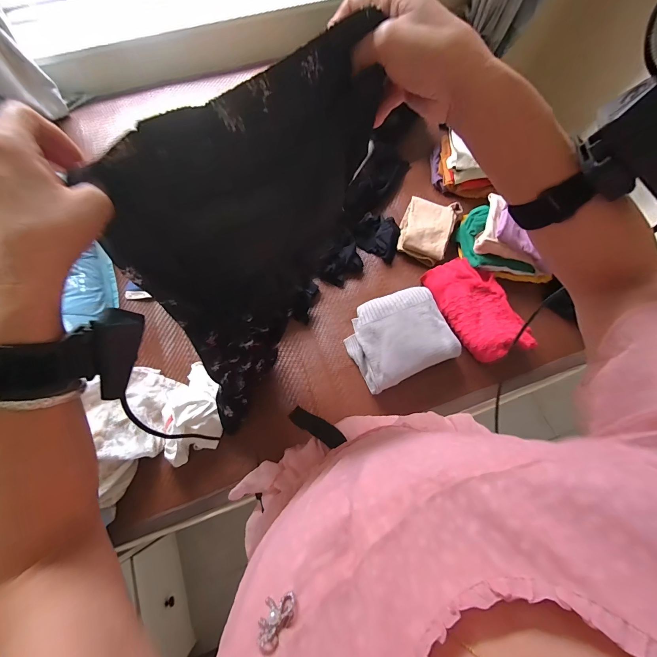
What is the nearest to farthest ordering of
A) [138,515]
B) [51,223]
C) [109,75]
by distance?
[51,223] < [138,515] < [109,75]

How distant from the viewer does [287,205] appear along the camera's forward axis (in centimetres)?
80.9

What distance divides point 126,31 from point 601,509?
163.3 centimetres

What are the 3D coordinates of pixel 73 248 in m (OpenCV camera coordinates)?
(-0.175, -0.055, 0.212)

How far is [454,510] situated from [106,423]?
773mm

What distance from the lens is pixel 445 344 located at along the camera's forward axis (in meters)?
0.80

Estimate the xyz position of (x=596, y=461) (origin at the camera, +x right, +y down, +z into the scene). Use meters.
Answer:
(0.151, 0.075, 0.175)

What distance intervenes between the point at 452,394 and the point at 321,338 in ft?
1.31

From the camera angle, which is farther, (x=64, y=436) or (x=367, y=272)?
(x=367, y=272)

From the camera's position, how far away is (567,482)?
166 mm

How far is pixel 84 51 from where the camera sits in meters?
1.00

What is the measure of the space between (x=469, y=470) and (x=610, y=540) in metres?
0.06

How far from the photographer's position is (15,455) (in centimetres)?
20.1

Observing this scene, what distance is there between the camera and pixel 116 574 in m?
0.23

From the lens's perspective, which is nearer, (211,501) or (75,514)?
(75,514)

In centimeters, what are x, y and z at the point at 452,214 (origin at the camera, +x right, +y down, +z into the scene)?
(37.5, -34.3, 93.5)

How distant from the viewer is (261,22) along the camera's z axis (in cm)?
108.5

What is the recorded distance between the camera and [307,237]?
857 millimetres

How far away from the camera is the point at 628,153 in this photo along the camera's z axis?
19.7cm

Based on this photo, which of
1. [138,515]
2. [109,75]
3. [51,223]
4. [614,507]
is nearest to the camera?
[614,507]

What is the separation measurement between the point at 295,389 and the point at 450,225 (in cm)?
65.6

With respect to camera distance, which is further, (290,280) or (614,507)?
(290,280)

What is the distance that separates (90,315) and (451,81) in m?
0.90
